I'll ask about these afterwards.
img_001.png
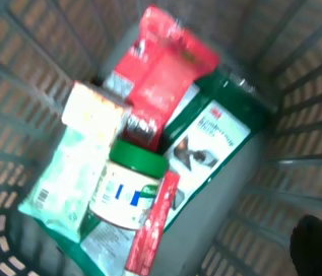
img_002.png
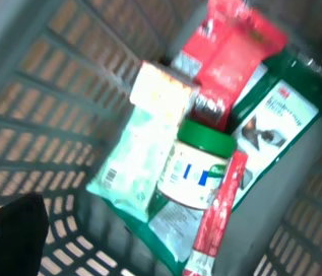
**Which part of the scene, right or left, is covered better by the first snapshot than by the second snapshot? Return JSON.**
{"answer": "right"}

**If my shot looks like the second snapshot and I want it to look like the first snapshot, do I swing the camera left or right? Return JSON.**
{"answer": "right"}

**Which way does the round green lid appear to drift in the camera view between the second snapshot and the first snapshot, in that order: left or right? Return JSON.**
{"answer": "left"}

